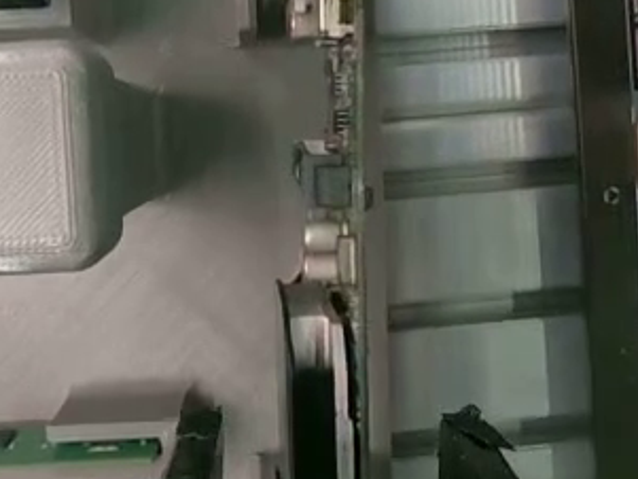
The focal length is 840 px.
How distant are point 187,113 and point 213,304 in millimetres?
57

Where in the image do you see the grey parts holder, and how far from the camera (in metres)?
(174, 359), 0.250 metres

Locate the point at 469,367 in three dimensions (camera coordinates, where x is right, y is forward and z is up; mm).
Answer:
(46, 259, -39)

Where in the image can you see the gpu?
[338,210]

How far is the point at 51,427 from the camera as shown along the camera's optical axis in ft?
0.747

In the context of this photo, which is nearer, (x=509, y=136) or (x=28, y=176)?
(x=28, y=176)

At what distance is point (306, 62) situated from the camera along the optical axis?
0.793ft

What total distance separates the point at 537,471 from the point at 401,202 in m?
0.093

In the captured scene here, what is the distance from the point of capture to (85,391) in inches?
9.78

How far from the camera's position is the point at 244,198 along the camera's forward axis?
0.808ft

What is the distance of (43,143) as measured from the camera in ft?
0.331

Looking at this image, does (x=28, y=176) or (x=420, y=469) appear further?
(x=420, y=469)

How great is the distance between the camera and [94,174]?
0.103 m

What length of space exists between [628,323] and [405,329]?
0.210ft

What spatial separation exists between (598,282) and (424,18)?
9.2cm

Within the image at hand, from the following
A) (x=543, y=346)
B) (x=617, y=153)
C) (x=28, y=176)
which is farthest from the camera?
(x=543, y=346)

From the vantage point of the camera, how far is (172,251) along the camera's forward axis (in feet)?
0.809

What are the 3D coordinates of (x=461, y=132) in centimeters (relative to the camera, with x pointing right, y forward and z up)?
(4.2, 25.0, 3.2)

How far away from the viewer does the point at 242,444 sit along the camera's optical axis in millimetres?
254
